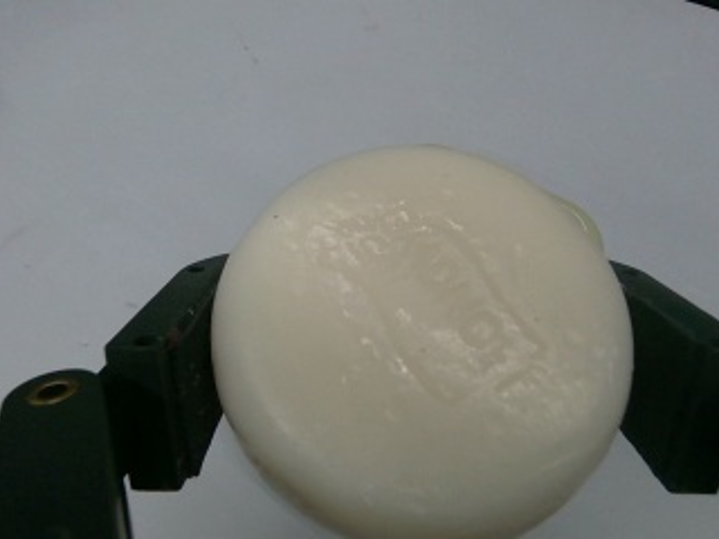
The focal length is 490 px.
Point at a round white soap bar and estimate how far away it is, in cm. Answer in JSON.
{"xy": [421, 326], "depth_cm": 6.8}
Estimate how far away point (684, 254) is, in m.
0.198
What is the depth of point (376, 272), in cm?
7.2
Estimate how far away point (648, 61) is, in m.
0.259
